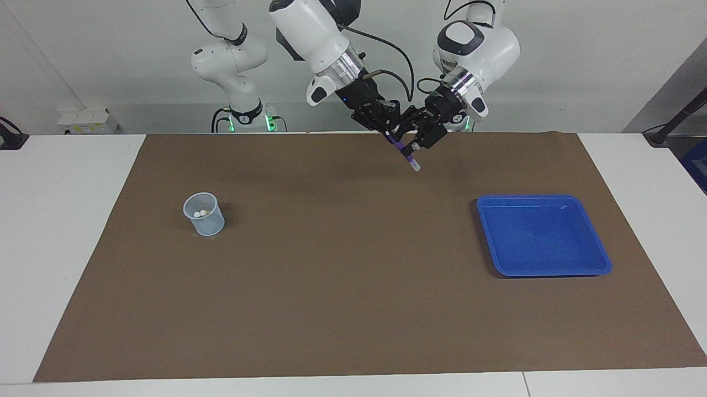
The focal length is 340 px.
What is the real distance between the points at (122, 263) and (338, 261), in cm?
59.2
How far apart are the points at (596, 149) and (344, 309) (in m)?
1.068
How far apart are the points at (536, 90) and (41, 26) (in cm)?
244.9
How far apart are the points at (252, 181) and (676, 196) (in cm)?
139.4
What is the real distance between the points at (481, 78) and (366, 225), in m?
0.506
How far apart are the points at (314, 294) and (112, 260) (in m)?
0.569
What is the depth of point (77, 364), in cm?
78.7
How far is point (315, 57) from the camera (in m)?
0.599
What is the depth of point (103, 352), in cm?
80.5
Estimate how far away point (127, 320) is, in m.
0.845
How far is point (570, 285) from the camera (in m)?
0.920
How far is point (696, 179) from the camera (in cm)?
115.1
